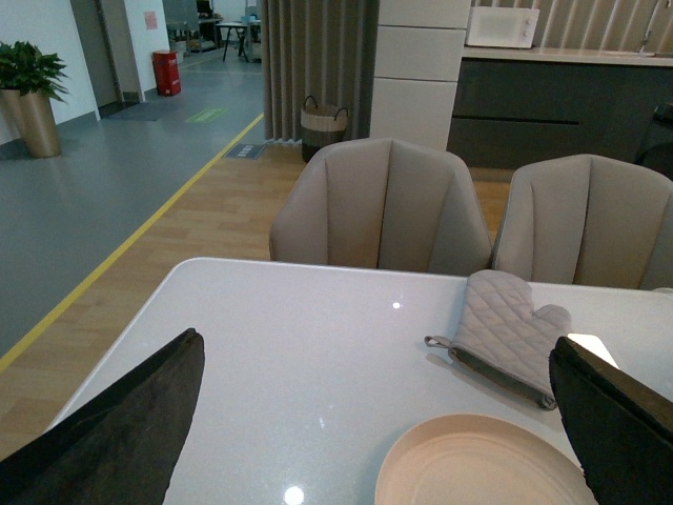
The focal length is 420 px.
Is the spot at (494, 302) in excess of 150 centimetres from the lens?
no
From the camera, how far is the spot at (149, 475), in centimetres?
The spot at (149, 475) sits about 7.8 centimetres away.
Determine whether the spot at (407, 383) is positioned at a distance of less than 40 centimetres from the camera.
no
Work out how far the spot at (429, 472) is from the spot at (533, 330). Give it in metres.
About 0.276 metres.
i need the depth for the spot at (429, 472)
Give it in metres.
0.429 metres or so.
